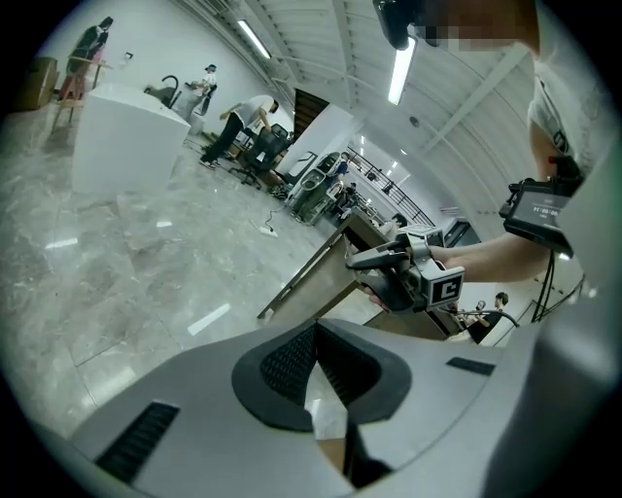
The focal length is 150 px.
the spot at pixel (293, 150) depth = 11.0 feet
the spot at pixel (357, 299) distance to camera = 6.2 feet
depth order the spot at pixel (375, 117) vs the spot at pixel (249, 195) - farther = the spot at pixel (375, 117)
